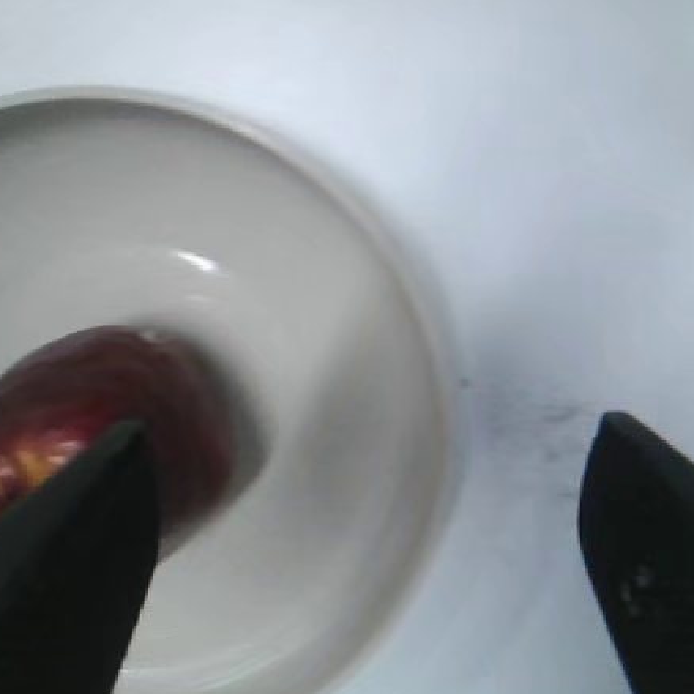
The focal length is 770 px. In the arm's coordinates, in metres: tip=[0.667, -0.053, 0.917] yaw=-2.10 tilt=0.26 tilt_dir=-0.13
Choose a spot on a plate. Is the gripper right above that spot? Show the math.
Plate: at (41, 218)
Where the gripper would land: (410, 323)
Error right in the image: about -0.116 m
Error up in the image: about 0.033 m
Image right, in the arm's axes = (cos(yaw), sin(yaw)) = (cos(-2.10), sin(-2.10)) = (-0.505, -0.863)
Image up, in the arm's axes = (-sin(yaw), cos(yaw)) = (0.863, -0.505)
Move = error right * image right + error up * image up = -0.116 * (-0.505, -0.863) + 0.033 * (0.863, -0.505) = (0.087, 0.083) m
Target = tip + move = (0.667, -0.053) + (0.087, 0.083) = (0.754, 0.030) m
Length of the move = sqrt(0.087^2 + 0.083^2) = 0.120 m
Lined up (within 0.02 m)? 0.120 >= 0.02, so no
